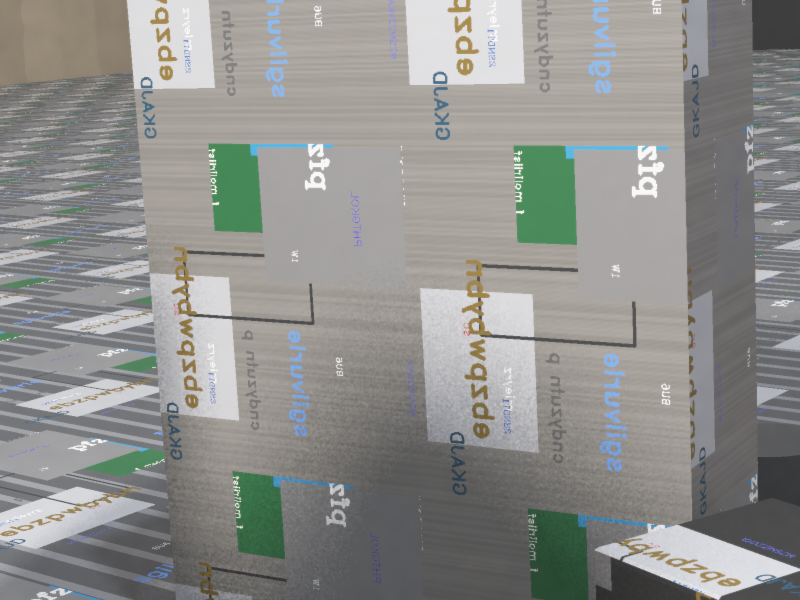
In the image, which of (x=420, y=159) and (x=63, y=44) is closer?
(x=420, y=159)

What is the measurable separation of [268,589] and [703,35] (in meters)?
0.234

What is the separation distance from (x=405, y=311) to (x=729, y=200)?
0.103 m

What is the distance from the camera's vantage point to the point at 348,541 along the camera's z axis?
0.545 m

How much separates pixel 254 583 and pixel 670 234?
195 mm

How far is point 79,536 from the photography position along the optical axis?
2.390ft

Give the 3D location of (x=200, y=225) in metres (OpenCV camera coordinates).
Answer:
(-0.065, -0.024, 0.550)

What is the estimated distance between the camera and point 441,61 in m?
0.494

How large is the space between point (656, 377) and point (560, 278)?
0.040m

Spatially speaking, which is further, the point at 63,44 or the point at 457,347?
the point at 63,44

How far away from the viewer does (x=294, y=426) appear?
54.7 cm

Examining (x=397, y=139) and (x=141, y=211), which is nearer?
(x=397, y=139)

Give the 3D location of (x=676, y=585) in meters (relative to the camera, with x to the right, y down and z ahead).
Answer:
(0.069, 0.071, 0.421)

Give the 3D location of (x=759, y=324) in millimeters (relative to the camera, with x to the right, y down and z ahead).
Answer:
(229, 16, 1074)

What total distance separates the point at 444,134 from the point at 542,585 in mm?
139

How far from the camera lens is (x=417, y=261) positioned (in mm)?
511

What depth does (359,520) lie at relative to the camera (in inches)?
21.29

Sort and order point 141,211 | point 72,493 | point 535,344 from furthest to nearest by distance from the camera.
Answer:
point 141,211 → point 72,493 → point 535,344

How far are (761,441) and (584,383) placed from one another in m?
0.220

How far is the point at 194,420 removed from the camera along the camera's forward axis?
0.568 metres

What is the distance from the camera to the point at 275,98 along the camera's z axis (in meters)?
0.526

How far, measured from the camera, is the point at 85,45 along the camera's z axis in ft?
14.936

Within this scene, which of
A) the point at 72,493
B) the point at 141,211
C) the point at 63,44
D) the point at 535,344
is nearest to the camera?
the point at 535,344
